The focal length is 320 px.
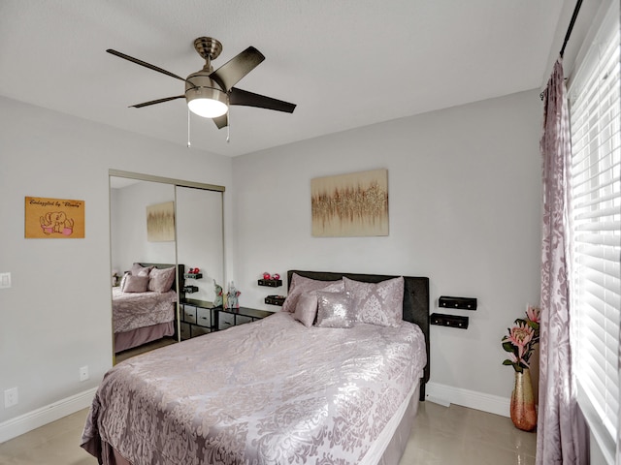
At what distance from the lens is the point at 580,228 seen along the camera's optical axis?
4.97ft

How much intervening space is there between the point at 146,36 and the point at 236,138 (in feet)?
6.07

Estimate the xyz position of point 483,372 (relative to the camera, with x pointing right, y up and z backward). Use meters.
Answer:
(1.48, -1.20, -2.73)

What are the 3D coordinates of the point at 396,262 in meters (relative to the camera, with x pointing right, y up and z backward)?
(0.84, -0.29, -3.14)

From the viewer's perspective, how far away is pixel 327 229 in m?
3.56

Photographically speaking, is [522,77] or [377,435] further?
[522,77]

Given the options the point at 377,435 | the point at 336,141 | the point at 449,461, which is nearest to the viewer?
the point at 377,435

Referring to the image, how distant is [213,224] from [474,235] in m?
3.13

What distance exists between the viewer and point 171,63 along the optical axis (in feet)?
6.86

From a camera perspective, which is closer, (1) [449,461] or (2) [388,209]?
(1) [449,461]

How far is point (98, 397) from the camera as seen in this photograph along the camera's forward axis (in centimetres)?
195

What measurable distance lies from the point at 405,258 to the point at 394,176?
0.81m

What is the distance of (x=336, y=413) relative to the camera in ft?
4.91

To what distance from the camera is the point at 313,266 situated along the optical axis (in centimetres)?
370

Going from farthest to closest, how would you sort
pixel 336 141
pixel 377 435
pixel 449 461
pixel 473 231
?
pixel 336 141 > pixel 473 231 > pixel 449 461 > pixel 377 435

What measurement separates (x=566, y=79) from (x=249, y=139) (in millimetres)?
2902

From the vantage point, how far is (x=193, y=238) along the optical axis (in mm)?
4012

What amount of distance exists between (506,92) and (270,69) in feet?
6.29

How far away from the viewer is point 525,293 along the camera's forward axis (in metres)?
2.57

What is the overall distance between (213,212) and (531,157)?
3540 mm

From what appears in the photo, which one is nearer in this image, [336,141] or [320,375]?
[320,375]

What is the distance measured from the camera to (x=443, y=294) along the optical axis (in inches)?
114

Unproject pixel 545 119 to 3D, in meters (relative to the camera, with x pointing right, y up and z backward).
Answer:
(1.31, 0.63, -1.78)
